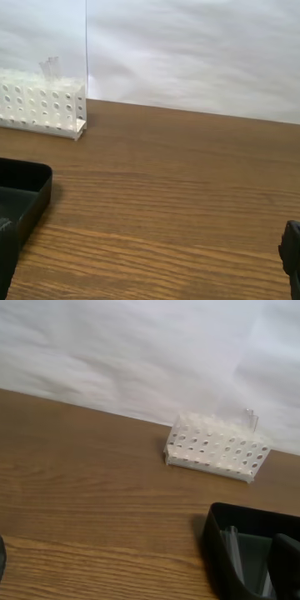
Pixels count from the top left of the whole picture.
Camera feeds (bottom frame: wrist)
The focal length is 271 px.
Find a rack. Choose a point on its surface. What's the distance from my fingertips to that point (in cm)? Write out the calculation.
Where the fingertips would meet: at (134, 550), depth ≈ 9.6 cm
Rack: at (217, 446), depth ≈ 50.1 cm
Forward = object depth - fingertip depth = 50.1 - 9.6 = 40.5 cm
Right of the fingertips ≈ 15.4 cm
Down from the fingertips ≈ -4.4 cm
Total distance = sqrt(forward^2 + right^2 + down^2) = sqrt(40.5^2 + 15.4^2 + (-4.4)^2) = 43.6 cm
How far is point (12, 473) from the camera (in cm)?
37.7
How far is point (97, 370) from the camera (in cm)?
59.0
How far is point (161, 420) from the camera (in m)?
0.66
